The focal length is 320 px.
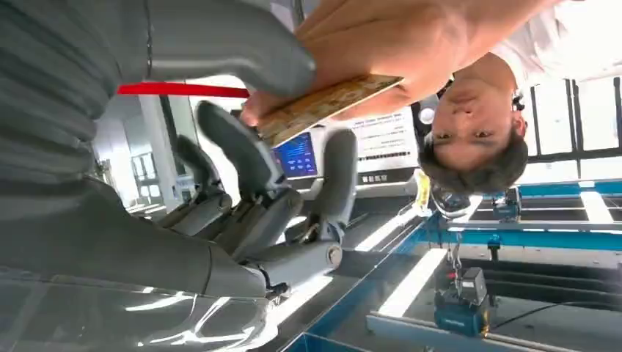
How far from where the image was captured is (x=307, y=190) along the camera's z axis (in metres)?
8.925

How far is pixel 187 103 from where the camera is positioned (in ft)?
10.652

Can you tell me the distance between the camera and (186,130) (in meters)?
3.355

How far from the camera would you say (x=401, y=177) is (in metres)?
7.442

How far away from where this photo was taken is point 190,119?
3276mm

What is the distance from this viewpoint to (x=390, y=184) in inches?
300.43
